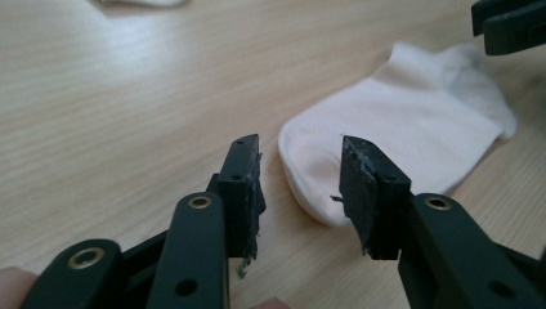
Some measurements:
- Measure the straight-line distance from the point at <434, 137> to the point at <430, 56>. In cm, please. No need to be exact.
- It's about 8cm.
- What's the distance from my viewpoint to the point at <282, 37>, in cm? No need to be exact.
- The camera is 19cm from the point at <282, 37>.
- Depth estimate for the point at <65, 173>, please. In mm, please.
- Somewhere near 112mm.
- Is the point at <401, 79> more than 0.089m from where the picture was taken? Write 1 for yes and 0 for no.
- 1
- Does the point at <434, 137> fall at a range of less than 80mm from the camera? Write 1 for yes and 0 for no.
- 0
